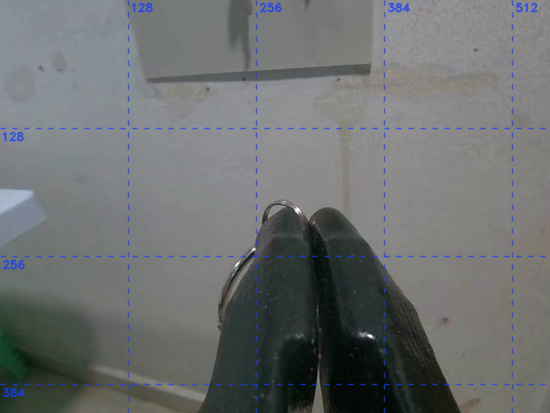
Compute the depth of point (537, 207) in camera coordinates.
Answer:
Its depth is about 38.8 cm.
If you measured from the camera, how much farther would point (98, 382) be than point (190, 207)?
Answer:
It's 38.9 cm deeper.
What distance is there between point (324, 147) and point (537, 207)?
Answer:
Straight line: 24.6 cm.
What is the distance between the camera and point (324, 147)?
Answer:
I'd say 43.4 cm.
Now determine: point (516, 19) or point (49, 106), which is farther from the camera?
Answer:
Point (49, 106) is further away.
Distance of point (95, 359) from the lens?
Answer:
Approximately 91.6 cm.
